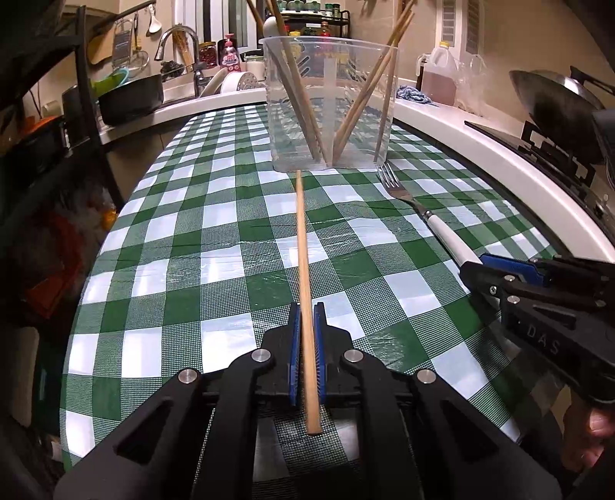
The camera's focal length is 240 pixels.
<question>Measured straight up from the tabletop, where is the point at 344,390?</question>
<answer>roughly 3.9 centimetres</answer>
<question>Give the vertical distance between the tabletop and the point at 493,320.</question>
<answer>roughly 0.0 centimetres</answer>
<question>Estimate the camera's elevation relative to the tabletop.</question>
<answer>roughly 11.8 centimetres</answer>
